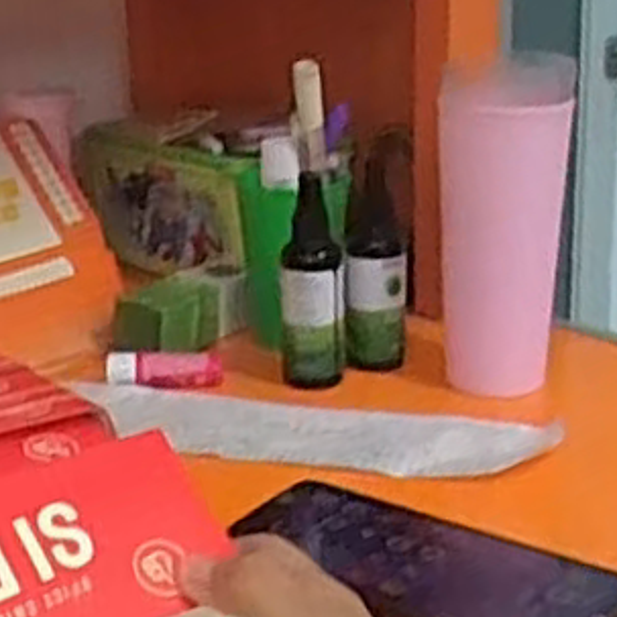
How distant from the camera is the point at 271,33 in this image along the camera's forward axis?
100.3 cm

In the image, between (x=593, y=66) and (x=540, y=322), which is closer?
(x=540, y=322)

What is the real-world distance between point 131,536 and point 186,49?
0.777 metres

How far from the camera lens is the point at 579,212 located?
1.790 meters

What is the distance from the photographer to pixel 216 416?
713 mm

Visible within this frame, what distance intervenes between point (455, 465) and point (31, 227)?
0.342 m

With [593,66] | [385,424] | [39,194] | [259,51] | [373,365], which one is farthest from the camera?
[593,66]

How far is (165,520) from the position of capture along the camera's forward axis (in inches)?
14.59

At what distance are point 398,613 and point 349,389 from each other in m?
0.261

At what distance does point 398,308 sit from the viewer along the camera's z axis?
76.7cm

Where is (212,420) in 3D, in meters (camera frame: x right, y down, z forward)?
(-0.052, 0.061, 0.707)

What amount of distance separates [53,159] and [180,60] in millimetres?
243

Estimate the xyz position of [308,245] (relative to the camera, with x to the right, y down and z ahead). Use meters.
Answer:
(0.000, -0.037, 0.751)

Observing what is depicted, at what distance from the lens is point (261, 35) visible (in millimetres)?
1012

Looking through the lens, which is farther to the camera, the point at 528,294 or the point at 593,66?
the point at 593,66

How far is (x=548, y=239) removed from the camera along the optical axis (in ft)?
2.440

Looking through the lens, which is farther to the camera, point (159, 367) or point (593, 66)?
point (593, 66)

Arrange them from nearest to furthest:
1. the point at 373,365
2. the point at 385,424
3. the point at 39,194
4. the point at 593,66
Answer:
the point at 385,424 → the point at 373,365 → the point at 39,194 → the point at 593,66

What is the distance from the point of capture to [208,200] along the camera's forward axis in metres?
0.910

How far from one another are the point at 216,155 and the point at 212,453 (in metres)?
0.290

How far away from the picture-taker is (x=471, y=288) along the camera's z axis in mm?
751

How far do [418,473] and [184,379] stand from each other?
0.556ft

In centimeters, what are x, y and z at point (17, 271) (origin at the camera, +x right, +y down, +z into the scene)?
(-18.7, -2.4, 82.6)
